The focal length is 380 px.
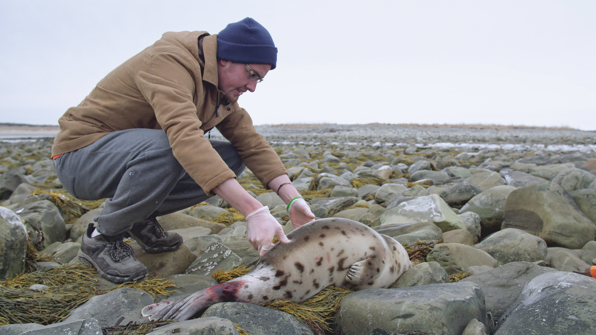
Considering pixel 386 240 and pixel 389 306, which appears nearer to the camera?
pixel 389 306

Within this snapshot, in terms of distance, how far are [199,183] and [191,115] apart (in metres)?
0.40

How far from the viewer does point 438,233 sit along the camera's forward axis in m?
3.17

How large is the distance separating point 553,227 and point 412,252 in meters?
1.60

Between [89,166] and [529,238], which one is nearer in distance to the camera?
[89,166]

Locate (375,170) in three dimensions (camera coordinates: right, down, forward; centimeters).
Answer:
(159, 5, 788)

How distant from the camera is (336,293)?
223 cm

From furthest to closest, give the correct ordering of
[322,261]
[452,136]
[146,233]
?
[452,136] > [146,233] > [322,261]

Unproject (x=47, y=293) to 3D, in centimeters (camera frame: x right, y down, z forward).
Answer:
(-147, 74, 224)

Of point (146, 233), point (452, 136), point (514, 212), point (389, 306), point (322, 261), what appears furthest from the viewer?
point (452, 136)

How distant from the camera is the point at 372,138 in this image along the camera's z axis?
21578 millimetres

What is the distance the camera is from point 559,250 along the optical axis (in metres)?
3.12

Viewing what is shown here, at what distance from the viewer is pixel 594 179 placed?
4.52 metres

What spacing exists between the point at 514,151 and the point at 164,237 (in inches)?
553

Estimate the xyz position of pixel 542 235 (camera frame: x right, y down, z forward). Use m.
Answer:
(2.23, 0.62, 3.49)

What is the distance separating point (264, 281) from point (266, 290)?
52 mm

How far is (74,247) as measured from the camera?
10.9 feet

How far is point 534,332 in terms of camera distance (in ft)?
5.27

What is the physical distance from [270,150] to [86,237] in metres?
1.41

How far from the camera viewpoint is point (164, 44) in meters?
2.34

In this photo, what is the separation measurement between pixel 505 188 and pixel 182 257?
3387 mm

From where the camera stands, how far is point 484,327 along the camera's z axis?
1729 millimetres

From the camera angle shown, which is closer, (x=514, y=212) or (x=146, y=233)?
(x=146, y=233)
